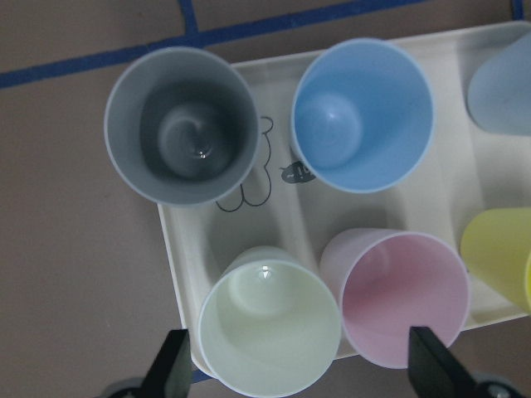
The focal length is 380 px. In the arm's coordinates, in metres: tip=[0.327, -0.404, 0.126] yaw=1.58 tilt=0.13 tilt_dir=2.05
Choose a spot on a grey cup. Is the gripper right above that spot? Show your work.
Grey cup: at (181, 118)
Going straight down, the gripper lands at: (267, 269)
Error right in the picture ≈ -0.058 m
Error up in the picture ≈ 0.109 m
Picture right, in the arm's axes = (cos(yaw), sin(yaw)) = (cos(1.58), sin(1.58)) = (-0.009, 1.000)
Picture up, in the arm's axes = (-sin(yaw), cos(yaw)) = (-1.000, -0.009)
Move = error right × picture right + error up × picture up = -0.058 × (-0.009, 1.000) + 0.109 × (-1.000, -0.009) = (-0.108, -0.059) m
Target = tip + move = (0.327, -0.404) + (-0.108, -0.059) = (0.219, -0.463) m
Length of the move = √((-0.108)² + (-0.059)²) = 0.123 m
Lined up (within 0.02 m)? 0.123 ≥ 0.02, so no
